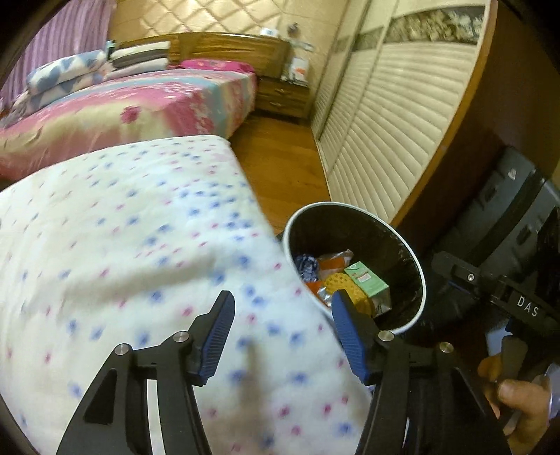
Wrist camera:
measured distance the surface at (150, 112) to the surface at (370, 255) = 0.625 meters
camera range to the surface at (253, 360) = 0.124 meters
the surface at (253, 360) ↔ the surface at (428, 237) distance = 0.604 meters
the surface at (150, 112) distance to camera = 0.425 meters
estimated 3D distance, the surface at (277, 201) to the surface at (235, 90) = 0.764 meters
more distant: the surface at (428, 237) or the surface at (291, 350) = the surface at (428, 237)
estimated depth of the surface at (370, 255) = 0.324 meters
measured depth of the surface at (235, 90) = 1.063 meters
